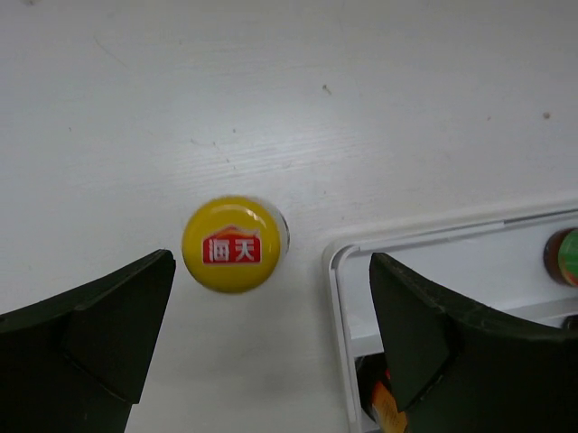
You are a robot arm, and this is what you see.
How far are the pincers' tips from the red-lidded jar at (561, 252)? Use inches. about 11.0 inches
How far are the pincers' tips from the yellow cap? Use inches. about 1.5 inches
